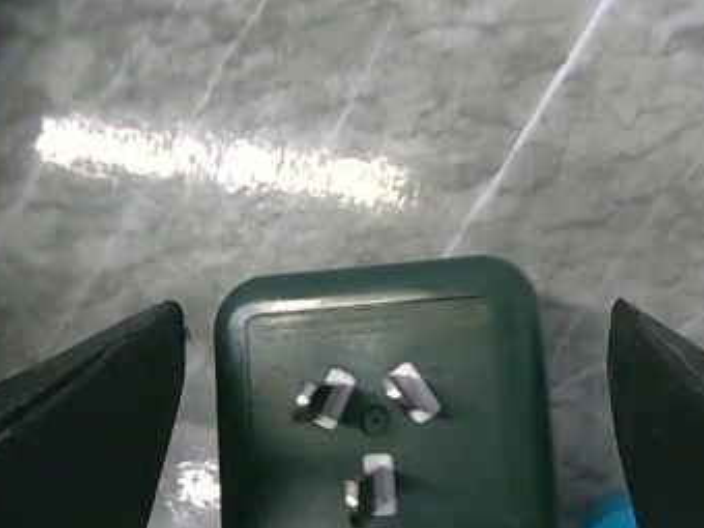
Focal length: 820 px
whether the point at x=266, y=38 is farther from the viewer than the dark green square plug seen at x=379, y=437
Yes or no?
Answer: Yes
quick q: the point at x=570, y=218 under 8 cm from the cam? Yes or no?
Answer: No
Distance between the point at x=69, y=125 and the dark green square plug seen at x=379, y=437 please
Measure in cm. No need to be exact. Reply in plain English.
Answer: The dark green square plug seen at x=379, y=437 lies at a distance from the point at x=69, y=125 of about 13 cm.
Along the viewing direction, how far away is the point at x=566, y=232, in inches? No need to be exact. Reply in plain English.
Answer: Relative to the camera, the point at x=566, y=232 sits at a depth of 7 in.
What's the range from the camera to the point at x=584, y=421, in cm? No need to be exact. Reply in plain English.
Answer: The point at x=584, y=421 sits 18 cm from the camera.
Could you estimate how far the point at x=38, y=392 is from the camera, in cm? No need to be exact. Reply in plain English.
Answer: The z-distance from the camera to the point at x=38, y=392 is 10 cm.
